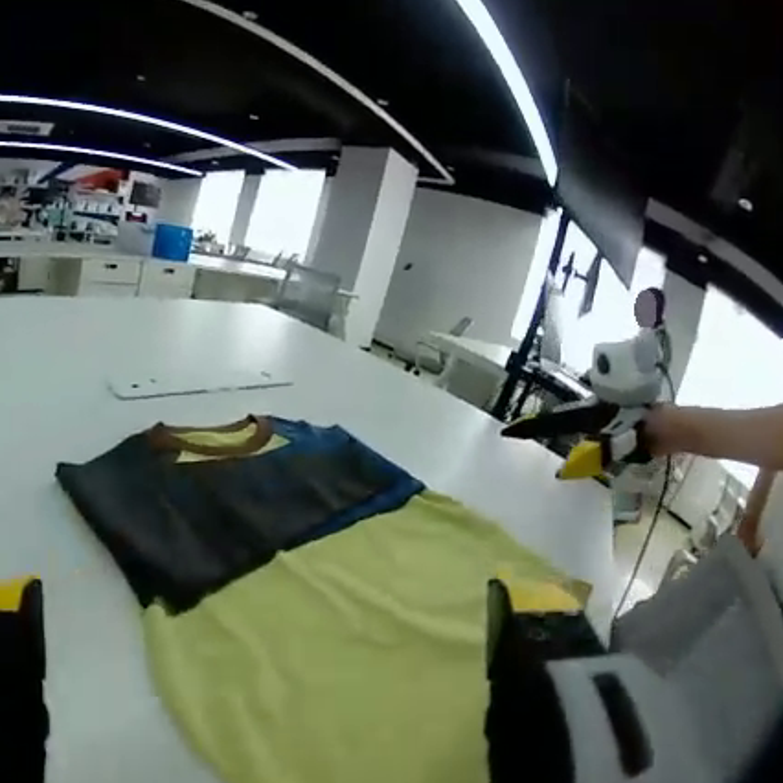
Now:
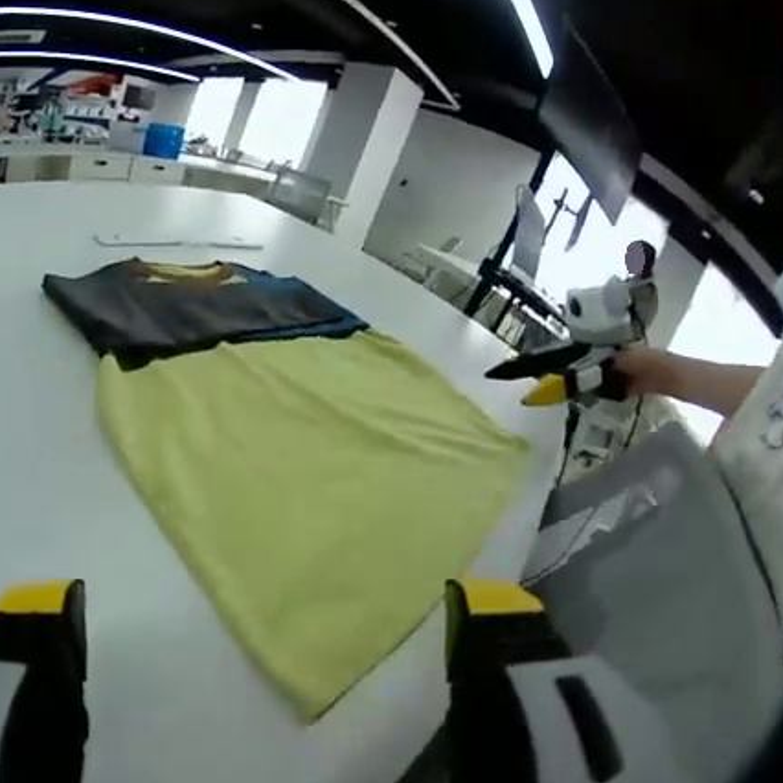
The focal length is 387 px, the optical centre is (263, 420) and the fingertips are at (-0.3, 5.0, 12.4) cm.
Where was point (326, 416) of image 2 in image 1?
[397, 632]
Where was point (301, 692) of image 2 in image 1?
out of view
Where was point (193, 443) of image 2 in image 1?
[265, 707]
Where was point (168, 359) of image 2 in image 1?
[220, 590]
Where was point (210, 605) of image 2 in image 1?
out of view
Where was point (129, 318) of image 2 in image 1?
[172, 542]
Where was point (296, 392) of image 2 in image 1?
[363, 605]
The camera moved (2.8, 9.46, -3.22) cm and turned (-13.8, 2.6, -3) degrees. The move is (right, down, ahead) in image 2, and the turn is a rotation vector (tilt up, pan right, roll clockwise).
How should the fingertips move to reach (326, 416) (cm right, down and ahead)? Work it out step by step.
Same point in image 1: (397, 632)
Lens distortion: too large to triangulate
Depth by eye ≈ 29.0 cm
Right of the camera = (x - centre x) × depth / focal length = (326 - 263) × 29.0 / 387 = 4.7 cm
Down from the camera = (y - centre y) × depth / focal length = (416 - 420) × 29.0 / 387 = -0.3 cm
From the fingertips = (right, down, depth) - fingertips = (4.7, -0.3, 29.0) - (-0.3, 5.0, 12.4) = (5.0, -5.3, 16.6) cm
Between the fingers? no
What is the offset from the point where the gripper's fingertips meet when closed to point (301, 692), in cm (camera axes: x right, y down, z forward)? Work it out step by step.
Same point in image 1: out of view, so can't triangulate
Depth by eye ≈ 13.2 cm
Right of the camera ≈ 1.6 cm
Down from the camera ≈ 11.4 cm
From the fingertips = (right, down, depth) - fingertips = (1.6, 11.4, 13.2) - (-0.3, 5.0, 12.4) = (1.9, 6.4, 0.8) cm
Between the fingers? no
